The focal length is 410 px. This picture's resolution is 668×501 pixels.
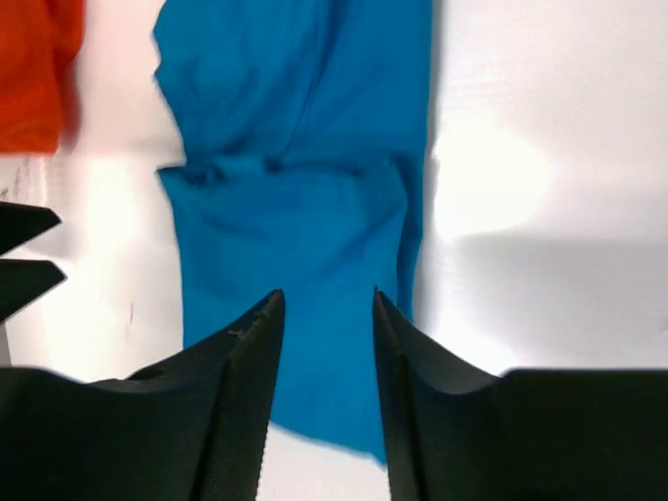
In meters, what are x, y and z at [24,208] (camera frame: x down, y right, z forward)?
(-0.026, -0.212, 0.269)

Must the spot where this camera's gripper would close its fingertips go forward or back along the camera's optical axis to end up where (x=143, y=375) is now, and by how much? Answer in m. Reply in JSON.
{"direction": "back", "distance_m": 0.074}

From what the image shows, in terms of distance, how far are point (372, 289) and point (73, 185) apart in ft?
1.231

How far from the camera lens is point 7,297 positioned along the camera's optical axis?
20.1 centimetres

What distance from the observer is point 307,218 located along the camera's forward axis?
0.845 ft

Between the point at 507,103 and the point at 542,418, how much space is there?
0.215 metres

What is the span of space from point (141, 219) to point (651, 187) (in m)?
0.389

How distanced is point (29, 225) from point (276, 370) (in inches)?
9.65

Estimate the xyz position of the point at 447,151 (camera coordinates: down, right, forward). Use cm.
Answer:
(-5.5, 5.9, 23.4)

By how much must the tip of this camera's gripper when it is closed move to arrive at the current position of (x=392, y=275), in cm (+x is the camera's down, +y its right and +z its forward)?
(-0.3, 3.4, 8.5)

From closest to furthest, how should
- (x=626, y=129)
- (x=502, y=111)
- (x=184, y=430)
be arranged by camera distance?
(x=184, y=430)
(x=626, y=129)
(x=502, y=111)

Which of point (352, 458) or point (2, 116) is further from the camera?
point (2, 116)

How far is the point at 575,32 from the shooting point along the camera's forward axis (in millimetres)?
194

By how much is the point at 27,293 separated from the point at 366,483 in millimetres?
253

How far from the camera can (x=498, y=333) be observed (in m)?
0.236

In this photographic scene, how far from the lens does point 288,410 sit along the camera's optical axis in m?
0.301

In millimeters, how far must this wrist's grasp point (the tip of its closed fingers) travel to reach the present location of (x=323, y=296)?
119

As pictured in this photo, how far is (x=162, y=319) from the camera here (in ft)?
1.294

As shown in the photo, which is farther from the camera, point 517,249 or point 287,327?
point 287,327

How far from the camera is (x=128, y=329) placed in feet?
1.404

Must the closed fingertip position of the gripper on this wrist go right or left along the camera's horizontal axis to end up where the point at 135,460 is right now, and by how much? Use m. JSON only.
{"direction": "left", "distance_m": 0.020}

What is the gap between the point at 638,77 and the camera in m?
0.185

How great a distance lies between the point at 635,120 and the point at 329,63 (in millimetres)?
167

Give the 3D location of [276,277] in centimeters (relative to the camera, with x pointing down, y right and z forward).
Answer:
(2.0, -4.6, 27.9)

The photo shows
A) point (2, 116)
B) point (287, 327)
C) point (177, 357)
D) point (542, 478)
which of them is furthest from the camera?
point (2, 116)

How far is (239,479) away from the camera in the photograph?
87 mm

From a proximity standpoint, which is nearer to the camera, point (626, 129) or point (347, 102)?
point (626, 129)
